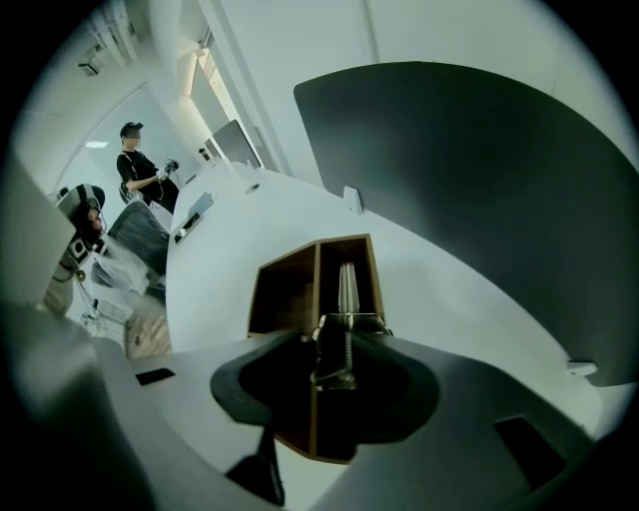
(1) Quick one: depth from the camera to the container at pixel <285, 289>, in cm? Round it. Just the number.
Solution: 26
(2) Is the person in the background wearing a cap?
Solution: Yes, a dark cap.
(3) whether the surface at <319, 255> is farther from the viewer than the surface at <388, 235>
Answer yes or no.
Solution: No.
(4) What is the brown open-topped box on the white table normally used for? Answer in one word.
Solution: Storage
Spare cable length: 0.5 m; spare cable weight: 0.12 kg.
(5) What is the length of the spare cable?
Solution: The spare cable is 0.5 m long.
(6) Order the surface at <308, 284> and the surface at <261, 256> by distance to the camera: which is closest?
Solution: surface at <308, 284>
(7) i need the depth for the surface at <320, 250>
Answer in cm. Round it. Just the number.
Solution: 16
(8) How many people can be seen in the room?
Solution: There is one person in the room.
